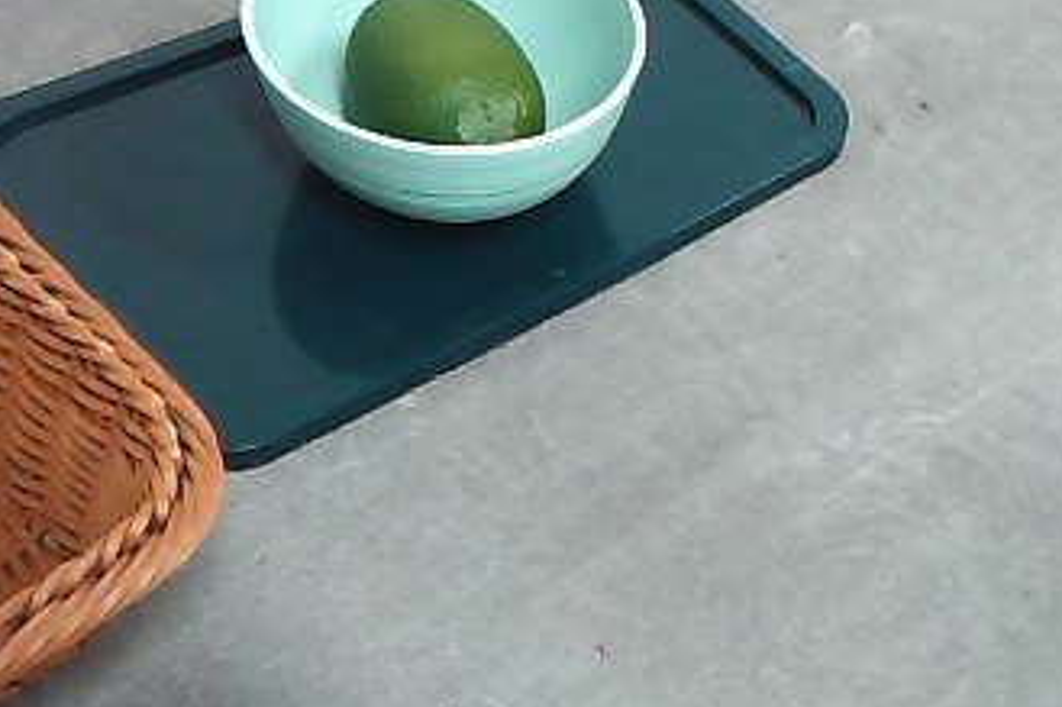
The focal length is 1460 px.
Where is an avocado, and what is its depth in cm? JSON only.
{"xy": [437, 72], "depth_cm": 45.9}
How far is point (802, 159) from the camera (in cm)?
52.1
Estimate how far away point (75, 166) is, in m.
0.470
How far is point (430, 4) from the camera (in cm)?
47.6
